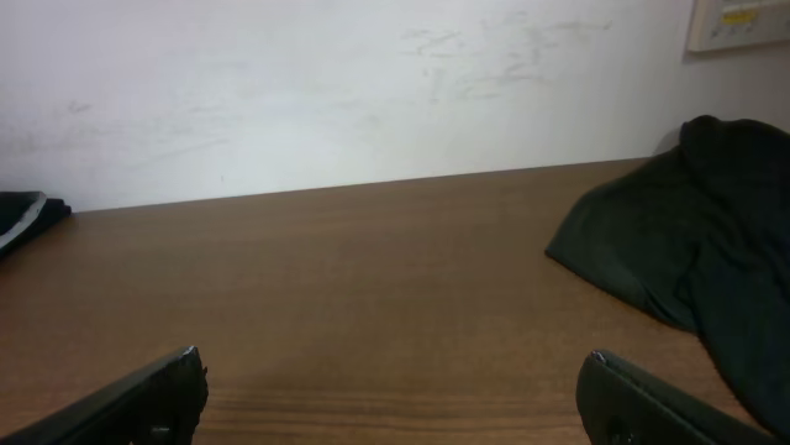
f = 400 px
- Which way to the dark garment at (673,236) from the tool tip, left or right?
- Right.
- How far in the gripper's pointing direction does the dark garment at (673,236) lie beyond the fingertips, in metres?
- 0.287 m.
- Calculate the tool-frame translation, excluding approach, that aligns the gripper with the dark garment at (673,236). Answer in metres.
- Right 0.281 m, down 0.109 m.
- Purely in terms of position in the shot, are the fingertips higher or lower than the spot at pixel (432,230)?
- Lower.
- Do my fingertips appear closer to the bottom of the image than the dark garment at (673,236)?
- Yes.
